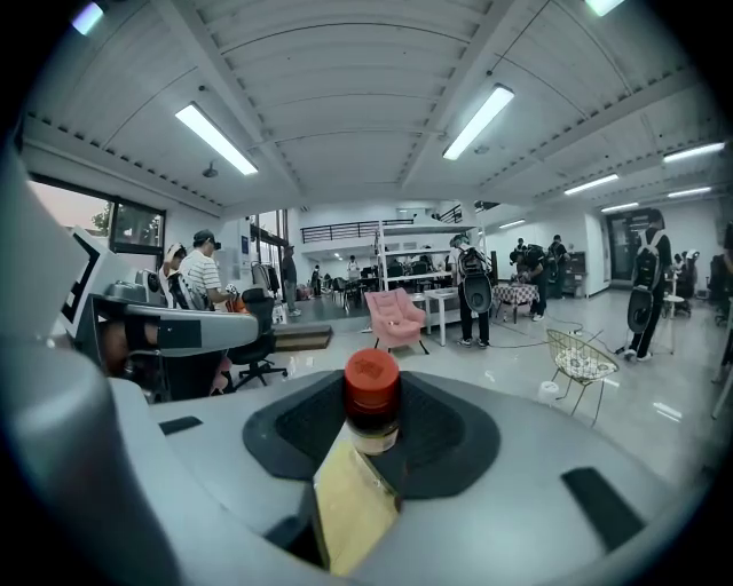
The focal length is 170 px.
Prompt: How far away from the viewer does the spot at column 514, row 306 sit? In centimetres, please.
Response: I'd estimate 249 centimetres.

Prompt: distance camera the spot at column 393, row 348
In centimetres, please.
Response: Roughly 242 centimetres from the viewpoint.

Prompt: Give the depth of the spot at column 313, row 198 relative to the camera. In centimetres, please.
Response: Estimated at 316 centimetres.

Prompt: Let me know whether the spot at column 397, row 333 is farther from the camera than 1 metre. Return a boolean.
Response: true

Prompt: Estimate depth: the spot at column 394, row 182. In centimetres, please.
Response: 312 centimetres or so.

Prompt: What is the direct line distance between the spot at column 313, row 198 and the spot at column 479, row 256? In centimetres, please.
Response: They're about 314 centimetres apart.

